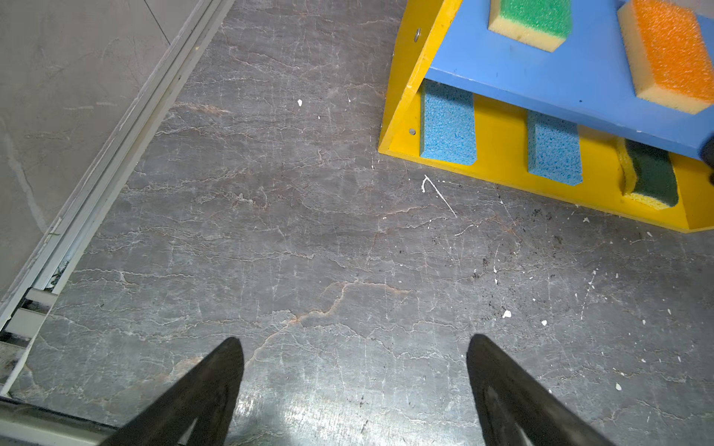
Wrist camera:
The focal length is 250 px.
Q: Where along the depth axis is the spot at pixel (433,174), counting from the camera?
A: 35.5 centimeters
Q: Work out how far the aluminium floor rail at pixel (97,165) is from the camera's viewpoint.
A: 33.1 centimeters
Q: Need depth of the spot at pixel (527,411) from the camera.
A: 6.4 centimeters
